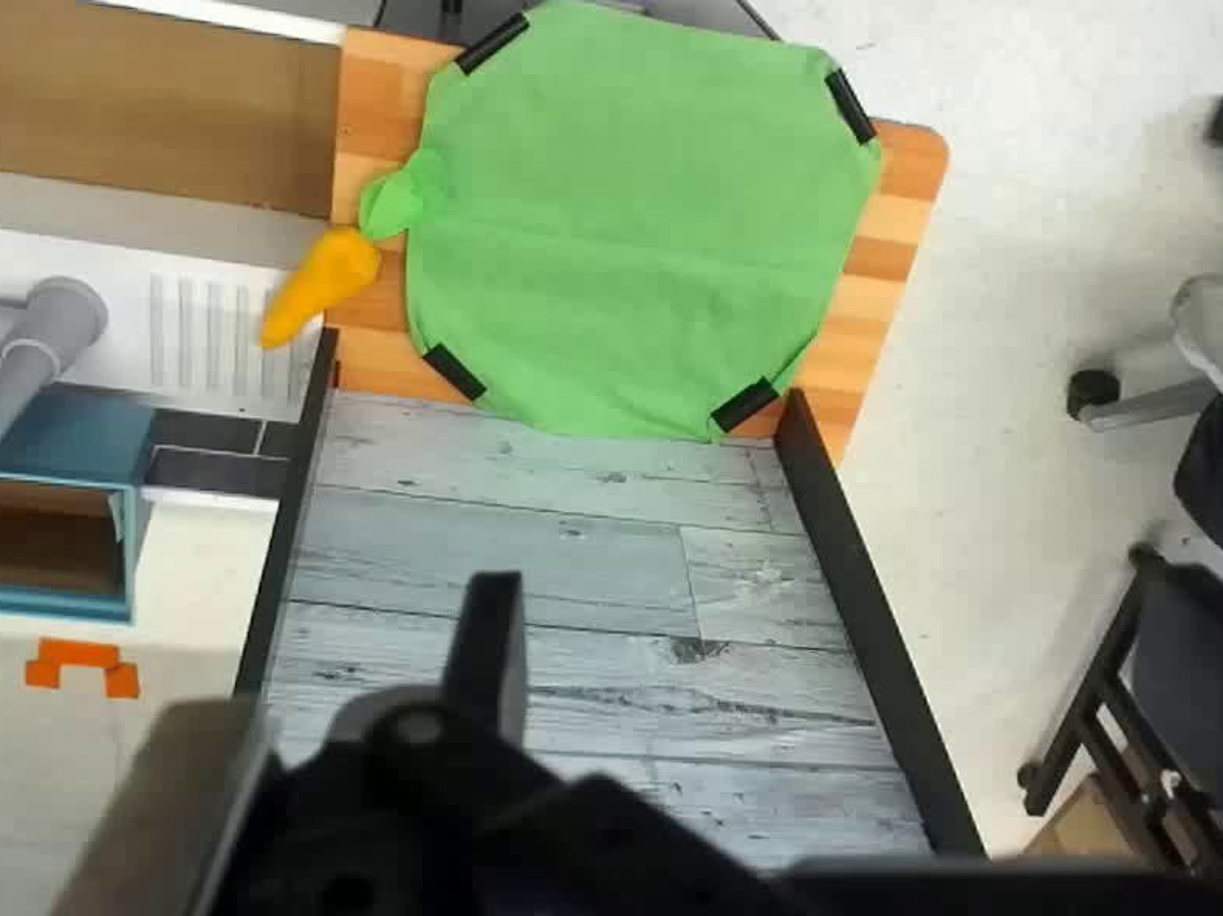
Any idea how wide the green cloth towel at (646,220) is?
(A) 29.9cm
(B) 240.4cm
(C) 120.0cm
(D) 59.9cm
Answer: A
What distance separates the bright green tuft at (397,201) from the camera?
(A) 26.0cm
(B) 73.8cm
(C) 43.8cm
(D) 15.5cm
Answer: B
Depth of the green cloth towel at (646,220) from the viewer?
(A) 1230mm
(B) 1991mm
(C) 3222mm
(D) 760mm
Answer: D
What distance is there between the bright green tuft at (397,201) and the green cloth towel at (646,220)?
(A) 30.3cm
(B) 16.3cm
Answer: B
